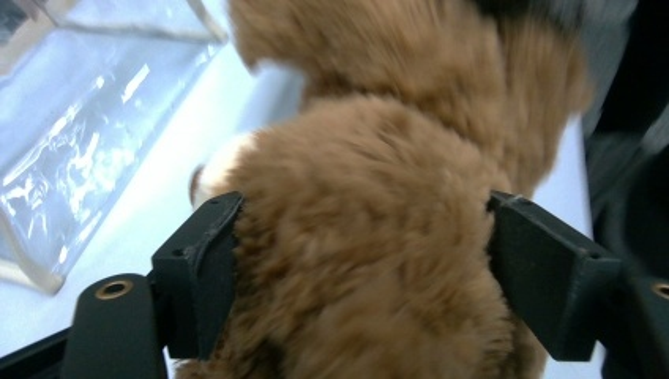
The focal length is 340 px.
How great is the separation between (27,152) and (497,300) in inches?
13.92

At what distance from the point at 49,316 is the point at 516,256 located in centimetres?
25.9

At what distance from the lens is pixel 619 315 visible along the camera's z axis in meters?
0.062

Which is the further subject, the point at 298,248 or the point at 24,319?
the point at 24,319

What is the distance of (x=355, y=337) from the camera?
75 millimetres

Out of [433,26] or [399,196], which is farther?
[433,26]

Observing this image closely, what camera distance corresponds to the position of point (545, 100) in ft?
0.412

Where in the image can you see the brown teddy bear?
(371, 237)

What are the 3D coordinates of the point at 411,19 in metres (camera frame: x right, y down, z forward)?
(0.029, -0.065, 0.130)

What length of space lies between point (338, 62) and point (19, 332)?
0.244 metres

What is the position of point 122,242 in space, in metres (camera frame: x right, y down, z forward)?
(-0.142, 0.035, 0.227)

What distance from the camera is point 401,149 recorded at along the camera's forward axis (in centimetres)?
9.2

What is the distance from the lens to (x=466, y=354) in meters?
0.078

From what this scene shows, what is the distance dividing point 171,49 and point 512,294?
345mm

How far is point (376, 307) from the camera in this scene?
3.05 inches

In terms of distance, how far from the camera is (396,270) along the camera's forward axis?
0.081 metres

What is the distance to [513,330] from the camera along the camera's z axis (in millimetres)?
83

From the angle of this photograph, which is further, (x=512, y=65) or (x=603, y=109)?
(x=603, y=109)
